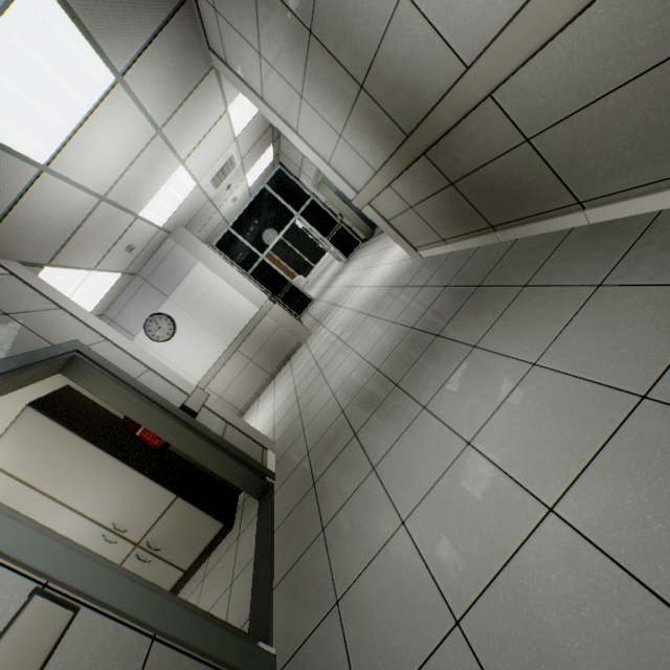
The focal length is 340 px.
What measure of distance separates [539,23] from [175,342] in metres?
6.79

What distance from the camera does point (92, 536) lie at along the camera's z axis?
306 cm

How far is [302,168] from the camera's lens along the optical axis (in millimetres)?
8594

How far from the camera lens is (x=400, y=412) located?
7.54 ft

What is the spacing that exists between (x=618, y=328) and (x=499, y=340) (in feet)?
1.99

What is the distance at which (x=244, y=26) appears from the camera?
9.28 ft

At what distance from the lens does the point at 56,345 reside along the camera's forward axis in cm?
262

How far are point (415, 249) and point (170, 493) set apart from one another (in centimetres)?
380

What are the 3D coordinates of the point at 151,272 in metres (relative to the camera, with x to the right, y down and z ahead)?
(-3.51, -1.19, 6.40)

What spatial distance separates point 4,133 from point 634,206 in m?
4.00

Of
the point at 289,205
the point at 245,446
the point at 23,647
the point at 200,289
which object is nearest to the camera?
the point at 23,647

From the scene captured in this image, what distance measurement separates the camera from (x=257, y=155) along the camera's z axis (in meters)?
7.36

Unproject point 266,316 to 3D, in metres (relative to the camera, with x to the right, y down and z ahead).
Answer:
(-1.41, -0.38, 6.88)

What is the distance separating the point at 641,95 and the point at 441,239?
7.34 feet

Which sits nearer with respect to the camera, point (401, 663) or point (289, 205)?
point (401, 663)

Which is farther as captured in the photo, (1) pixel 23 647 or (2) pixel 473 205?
(2) pixel 473 205

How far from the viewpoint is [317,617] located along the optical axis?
1.67 meters

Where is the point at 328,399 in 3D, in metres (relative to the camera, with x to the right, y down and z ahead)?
(-0.07, 0.69, 3.61)

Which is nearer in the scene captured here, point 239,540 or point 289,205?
point 239,540

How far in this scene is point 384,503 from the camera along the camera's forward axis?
183cm

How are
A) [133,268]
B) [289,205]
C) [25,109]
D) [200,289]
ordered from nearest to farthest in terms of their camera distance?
1. [25,109]
2. [133,268]
3. [200,289]
4. [289,205]

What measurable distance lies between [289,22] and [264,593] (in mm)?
3882

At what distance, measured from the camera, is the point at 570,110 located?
61.9 inches
